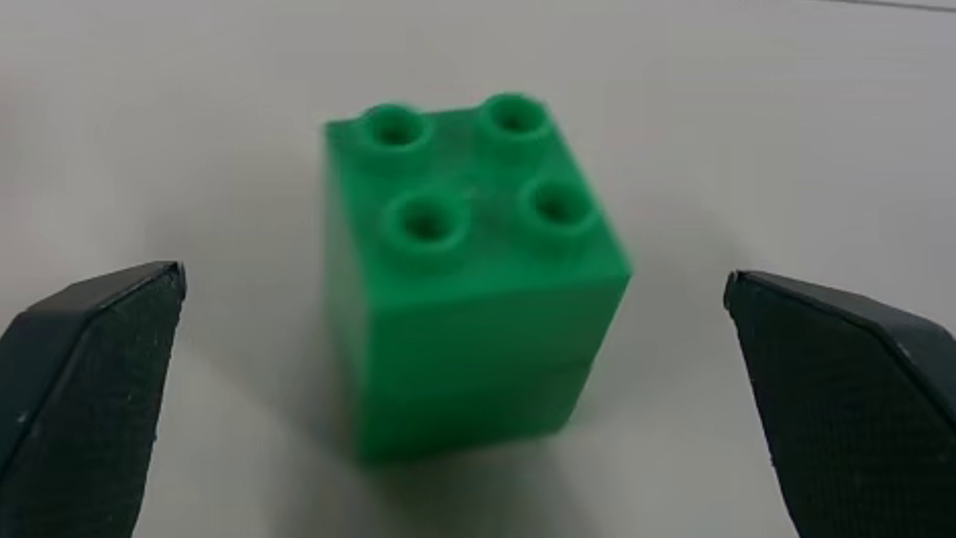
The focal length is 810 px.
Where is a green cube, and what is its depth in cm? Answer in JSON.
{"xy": [471, 274], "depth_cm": 9.5}
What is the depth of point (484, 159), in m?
0.108
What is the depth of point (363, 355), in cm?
10.0
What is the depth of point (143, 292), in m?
0.086
